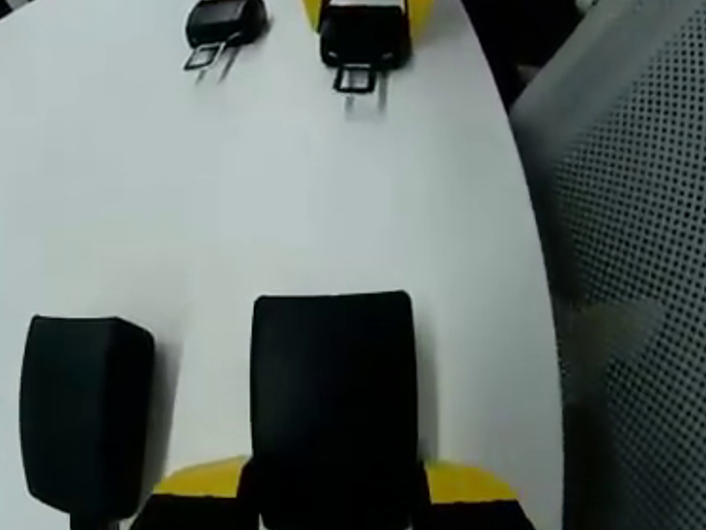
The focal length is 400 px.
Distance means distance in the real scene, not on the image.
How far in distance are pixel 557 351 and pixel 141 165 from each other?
8.27 inches

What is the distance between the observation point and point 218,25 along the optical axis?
218 mm

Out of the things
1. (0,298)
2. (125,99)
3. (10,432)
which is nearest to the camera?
(10,432)

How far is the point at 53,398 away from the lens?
10.6cm

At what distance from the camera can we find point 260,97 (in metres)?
0.20

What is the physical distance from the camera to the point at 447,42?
0.22 meters

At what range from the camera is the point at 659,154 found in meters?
0.12

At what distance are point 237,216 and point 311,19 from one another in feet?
0.48

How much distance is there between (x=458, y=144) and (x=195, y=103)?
0.474 feet

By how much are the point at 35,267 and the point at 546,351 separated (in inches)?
9.33

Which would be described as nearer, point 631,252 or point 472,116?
point 631,252

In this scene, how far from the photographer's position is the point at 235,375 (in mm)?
135

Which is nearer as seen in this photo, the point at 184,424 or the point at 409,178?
the point at 184,424

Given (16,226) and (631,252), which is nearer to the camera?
(631,252)

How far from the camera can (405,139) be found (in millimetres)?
182

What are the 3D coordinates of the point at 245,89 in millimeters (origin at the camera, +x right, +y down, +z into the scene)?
(-59, -98, 203)

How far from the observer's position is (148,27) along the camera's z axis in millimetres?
253

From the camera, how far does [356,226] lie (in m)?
0.16

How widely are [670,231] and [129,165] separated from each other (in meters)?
0.25

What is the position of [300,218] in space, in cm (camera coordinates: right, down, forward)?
(-2.2, -1.9, 16.4)

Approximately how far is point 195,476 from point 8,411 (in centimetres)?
12.3

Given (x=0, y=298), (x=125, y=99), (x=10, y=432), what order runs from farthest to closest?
(x=125, y=99)
(x=0, y=298)
(x=10, y=432)

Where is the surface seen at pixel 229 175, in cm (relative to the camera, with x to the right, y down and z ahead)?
(-5.6, -4.2, 17.5)
